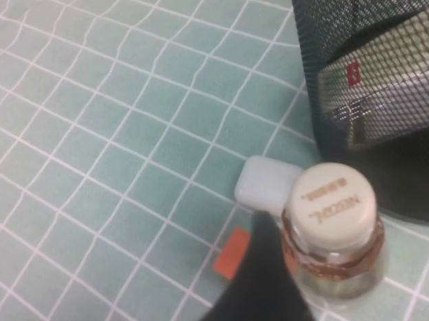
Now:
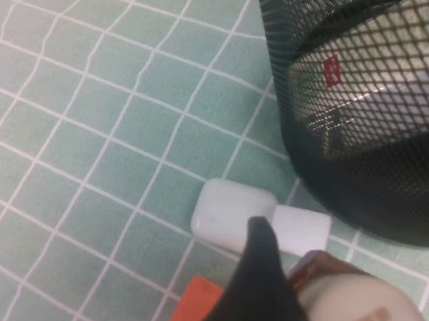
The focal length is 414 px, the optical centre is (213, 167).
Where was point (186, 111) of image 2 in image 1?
[233, 104]
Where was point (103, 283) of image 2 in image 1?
[162, 238]
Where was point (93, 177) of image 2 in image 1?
[155, 155]
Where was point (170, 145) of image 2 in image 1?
[219, 131]
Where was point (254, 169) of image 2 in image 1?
[288, 150]
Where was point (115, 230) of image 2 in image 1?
[173, 197]
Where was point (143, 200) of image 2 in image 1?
[195, 174]
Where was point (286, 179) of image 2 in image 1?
[314, 159]
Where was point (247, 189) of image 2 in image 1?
[281, 164]
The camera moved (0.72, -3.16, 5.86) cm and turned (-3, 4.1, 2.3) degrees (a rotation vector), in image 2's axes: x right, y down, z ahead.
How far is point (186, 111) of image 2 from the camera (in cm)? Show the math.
Match in image 1: (233, 104)
Lens distortion: small
Without the rotation = (233, 104) rotated by (3, -4.1, -2.3) degrees = (200, 82)
Disparity in y = 82 - 111 = -29 px
Pixels from centre = 82 - 167 = -85 px
Depth = (focal length * move down - pixels from centre * move ahead) / disparity = (414 * (-3.16) - (-85) * 5.86) / (-29) = (-1308.24 - (-498.1)) / (-29) = -810.14 / (-29) = 27.9 cm
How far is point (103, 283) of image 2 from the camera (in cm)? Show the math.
Match in image 1: (162, 238)
Lens distortion: small
Without the rotation = (162, 238) rotated by (3, -4.1, -2.3) degrees = (135, 219)
Disparity in y = 219 - 283 = -64 px
Pixels from centre = 219 - 167 = 52 px
Depth = (focal length * move down - pixels from centre * move ahead) / disparity = (414 * (-3.16) - 52 * 5.86) / (-64) = (-1308.24 - 304.72) / (-64) = -1612.96 / (-64) = 25.2 cm
